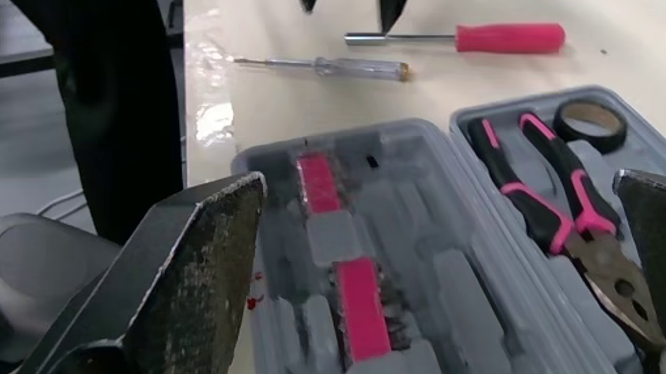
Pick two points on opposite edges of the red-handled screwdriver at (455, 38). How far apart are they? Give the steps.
Physical size ≈ 16.7 cm
Edge pixels: (344, 38), (564, 38)
Apparent size = 564 − 344 = 220 px
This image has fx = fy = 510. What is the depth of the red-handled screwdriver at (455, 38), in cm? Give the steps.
Distance from the camera = focal length × physical size / apparent size = 510 × 16.7 / 220 = 38.7 cm
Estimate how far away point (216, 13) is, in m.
0.448
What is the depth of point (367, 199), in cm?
27.2
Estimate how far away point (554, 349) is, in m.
0.203
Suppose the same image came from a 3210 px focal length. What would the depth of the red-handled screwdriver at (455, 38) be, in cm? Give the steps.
Distance from the camera = focal length × physical size / apparent size = 3210 × 16.7 / 220 = 243.7 cm
